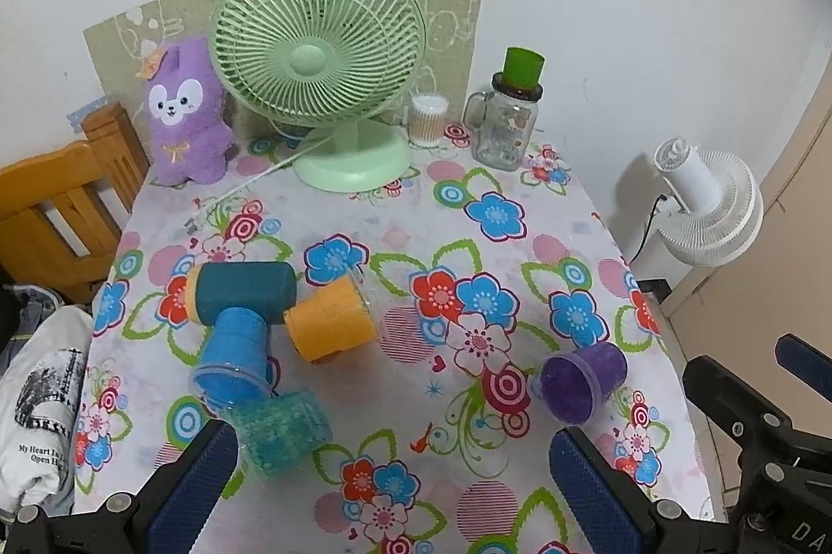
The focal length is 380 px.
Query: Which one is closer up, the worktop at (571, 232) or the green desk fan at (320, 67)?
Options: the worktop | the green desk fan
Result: the green desk fan
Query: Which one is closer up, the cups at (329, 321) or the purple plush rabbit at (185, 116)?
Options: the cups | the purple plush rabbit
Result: the cups
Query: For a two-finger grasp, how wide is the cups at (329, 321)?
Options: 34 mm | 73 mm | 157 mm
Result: 73 mm
